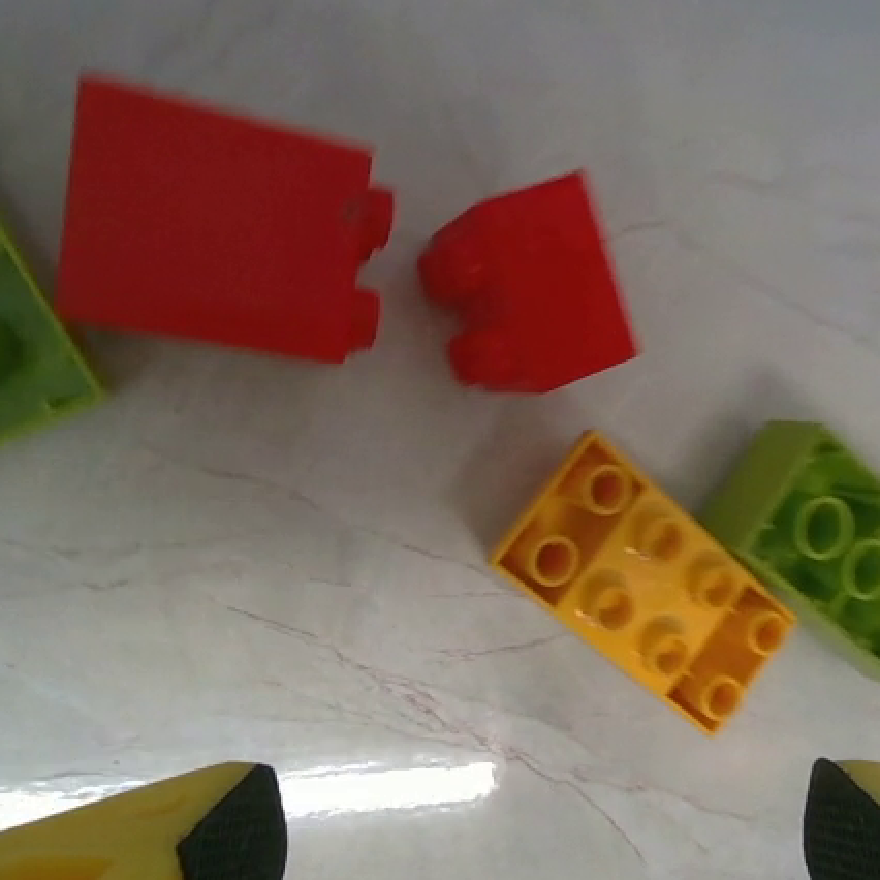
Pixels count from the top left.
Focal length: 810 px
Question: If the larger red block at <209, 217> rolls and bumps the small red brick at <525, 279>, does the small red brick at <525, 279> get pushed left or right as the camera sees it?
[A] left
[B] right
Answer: [B]

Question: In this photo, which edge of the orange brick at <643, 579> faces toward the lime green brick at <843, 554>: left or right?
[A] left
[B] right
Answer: [B]

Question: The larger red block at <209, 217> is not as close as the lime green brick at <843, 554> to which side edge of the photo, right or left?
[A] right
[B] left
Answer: [A]

